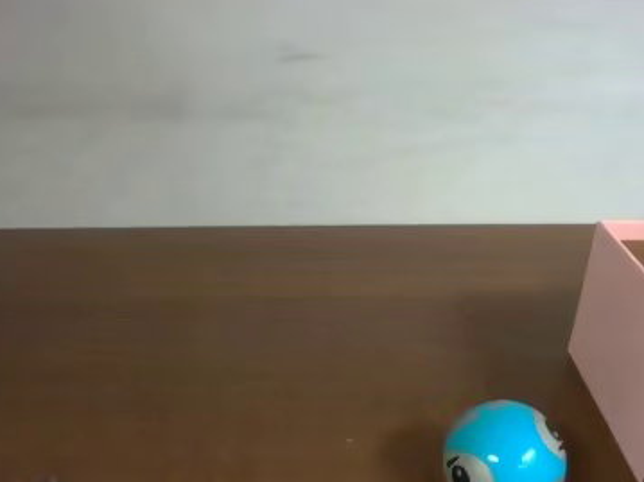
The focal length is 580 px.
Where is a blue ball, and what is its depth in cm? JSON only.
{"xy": [506, 457], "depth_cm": 26.5}
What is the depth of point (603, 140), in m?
0.59
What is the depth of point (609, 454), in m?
0.34
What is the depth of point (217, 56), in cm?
53.8
